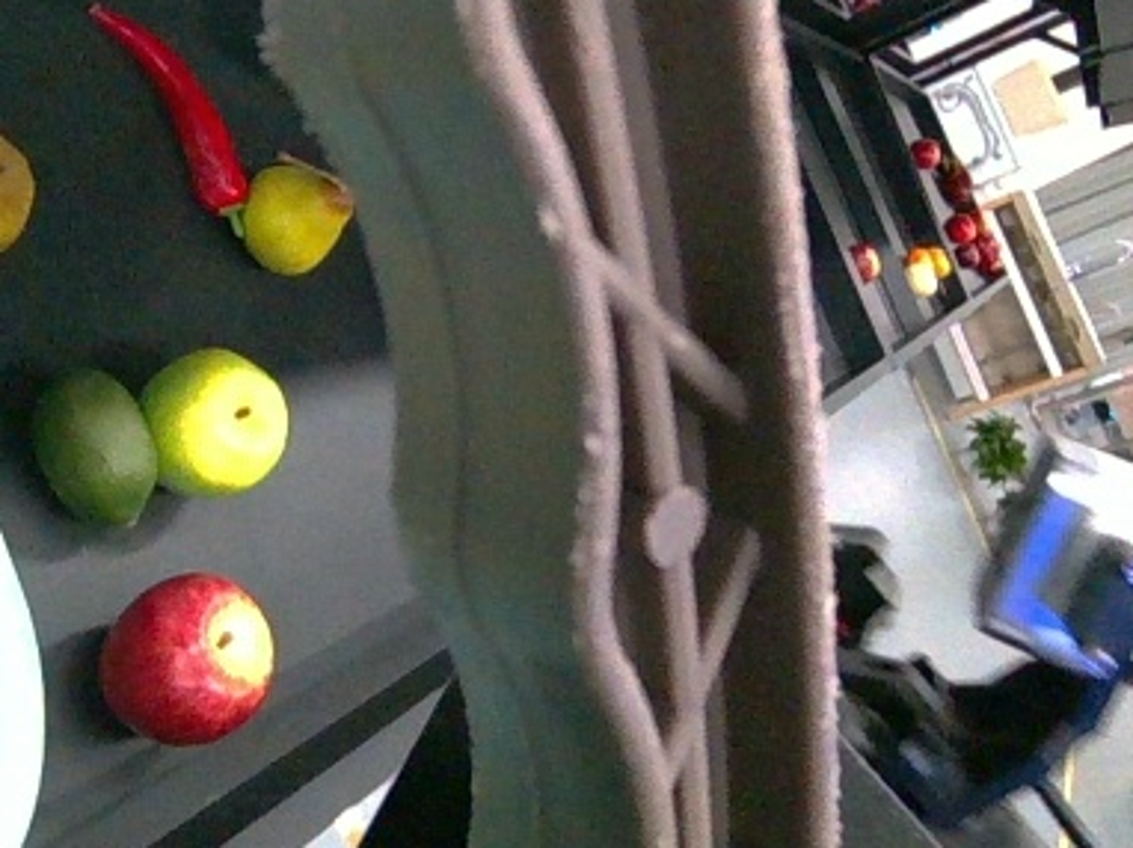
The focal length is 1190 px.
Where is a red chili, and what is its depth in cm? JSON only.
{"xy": [217, 182], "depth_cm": 73.3}
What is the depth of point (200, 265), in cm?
72.4
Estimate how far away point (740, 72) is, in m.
0.064
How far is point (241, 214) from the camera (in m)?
0.747
